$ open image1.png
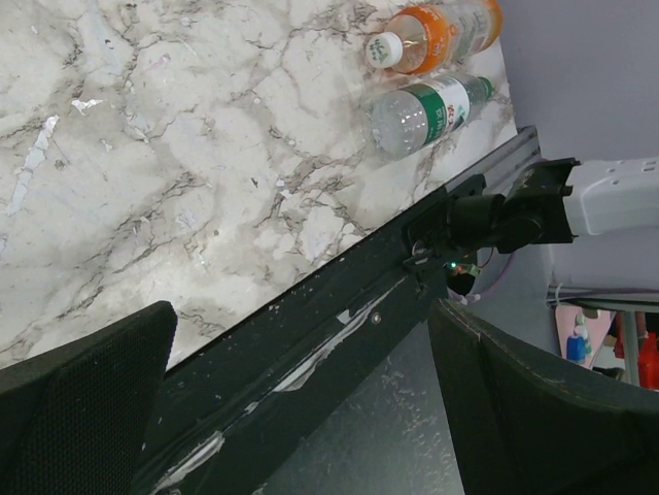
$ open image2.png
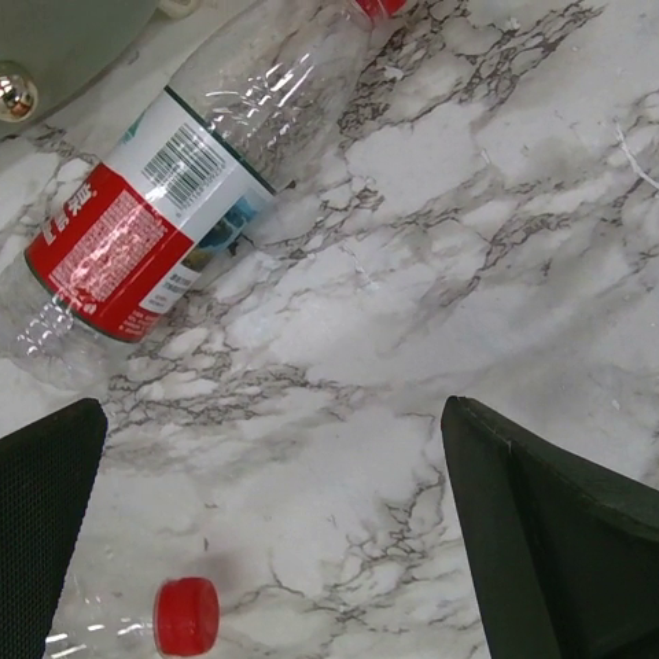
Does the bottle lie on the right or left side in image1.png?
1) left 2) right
2
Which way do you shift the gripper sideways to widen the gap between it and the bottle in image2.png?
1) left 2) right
2
